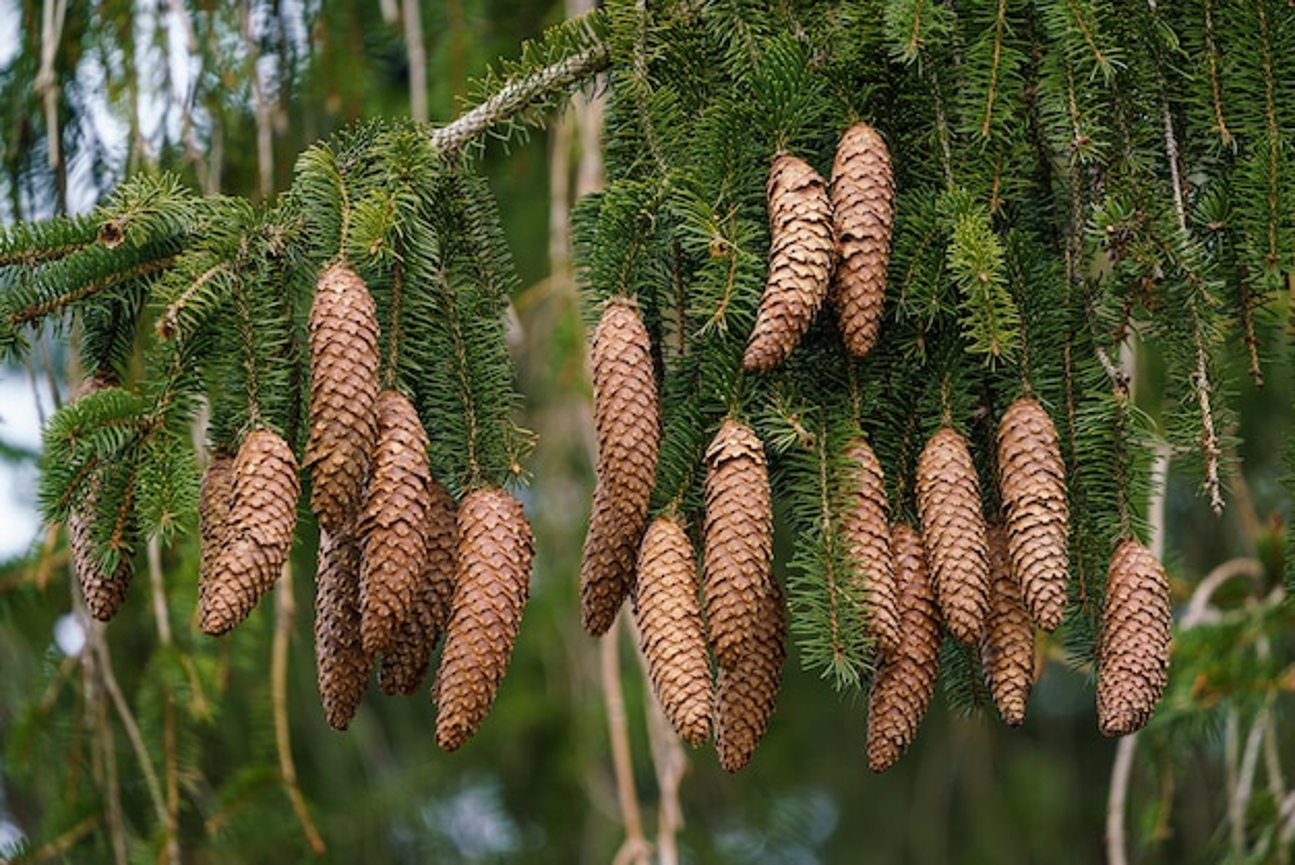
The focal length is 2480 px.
How far from the camera would you say the elongated cone at <621, 460> is? Reply in plain English.
That's 934 mm.
How far from the camera would you say the point at <894, 327> is? Reply in plain English.
That's 989 mm.
How far from the camera would you say the twig at <282, 710> is? Reply in plain English.
That's 1455 mm.
